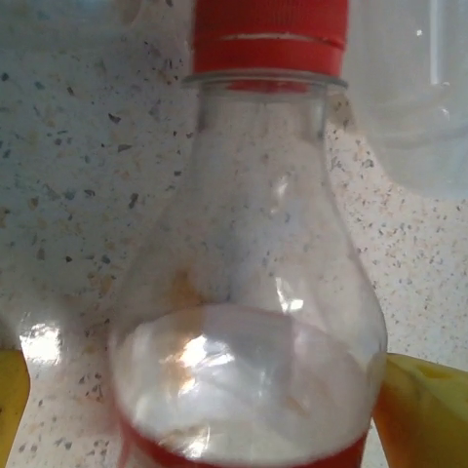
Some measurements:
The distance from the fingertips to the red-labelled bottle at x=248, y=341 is 2.2 centimeters.
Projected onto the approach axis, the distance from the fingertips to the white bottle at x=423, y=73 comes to 2.4 centimeters.
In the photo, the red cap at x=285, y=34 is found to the right of the gripper.
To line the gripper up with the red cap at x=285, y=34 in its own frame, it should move 1.5 centimeters to the right and 7.4 centimeters up.
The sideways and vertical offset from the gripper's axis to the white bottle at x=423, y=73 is 5.0 centimeters to the right and 6.7 centimeters up.
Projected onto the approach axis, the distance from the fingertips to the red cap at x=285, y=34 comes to 0.8 centimeters.
